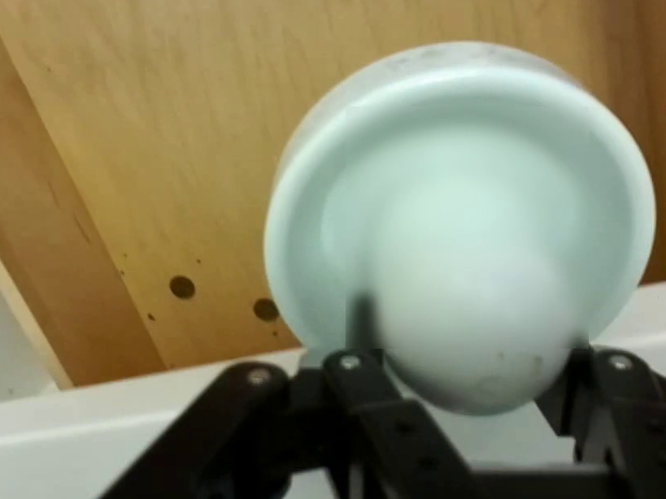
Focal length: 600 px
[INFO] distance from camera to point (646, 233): 15 cm
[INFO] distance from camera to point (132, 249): 44 cm
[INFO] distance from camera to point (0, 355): 43 cm
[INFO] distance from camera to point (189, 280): 44 cm
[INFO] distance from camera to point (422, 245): 15 cm
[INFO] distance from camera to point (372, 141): 15 cm
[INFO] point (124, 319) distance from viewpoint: 44 cm
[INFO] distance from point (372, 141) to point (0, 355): 39 cm
